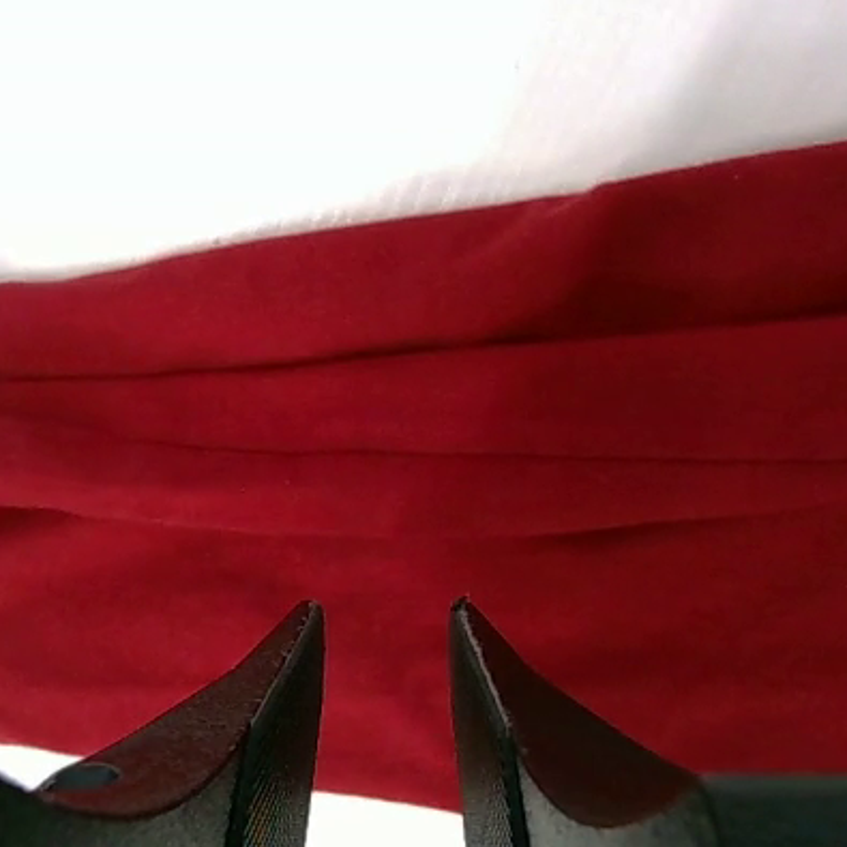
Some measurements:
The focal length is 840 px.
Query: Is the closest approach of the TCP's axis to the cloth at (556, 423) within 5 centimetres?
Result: yes
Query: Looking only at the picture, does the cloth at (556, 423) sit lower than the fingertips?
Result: No.
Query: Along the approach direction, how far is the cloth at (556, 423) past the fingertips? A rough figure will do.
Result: The cloth at (556, 423) is 5 centimetres ahead.
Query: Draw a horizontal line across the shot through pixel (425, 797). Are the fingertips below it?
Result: No.
